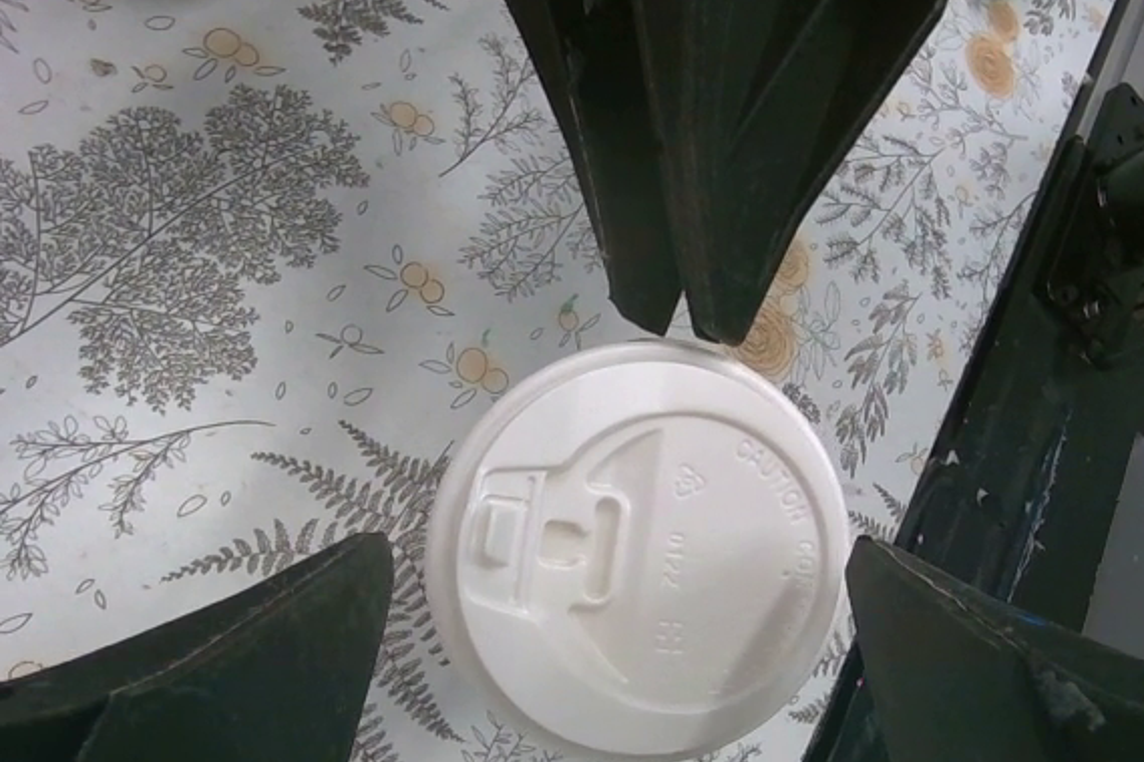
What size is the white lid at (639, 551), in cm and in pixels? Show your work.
Actual size ≈ 8.0 cm
Endpoints: (531, 726), (751, 372)
Apparent size = sqrt((751 - 531)^2 + (726 - 372)^2) = 417 px
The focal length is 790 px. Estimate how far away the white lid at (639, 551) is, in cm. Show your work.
Distance = focal length * actual size / apparent size = 790 * 8.0 / 417 = 15.2 cm
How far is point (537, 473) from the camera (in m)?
0.15
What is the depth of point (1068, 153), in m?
0.48
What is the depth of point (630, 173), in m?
0.16
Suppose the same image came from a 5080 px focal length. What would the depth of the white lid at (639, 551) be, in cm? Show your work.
Distance = focal length * actual size / apparent size = 5080 * 8.0 / 417 = 97.5 cm
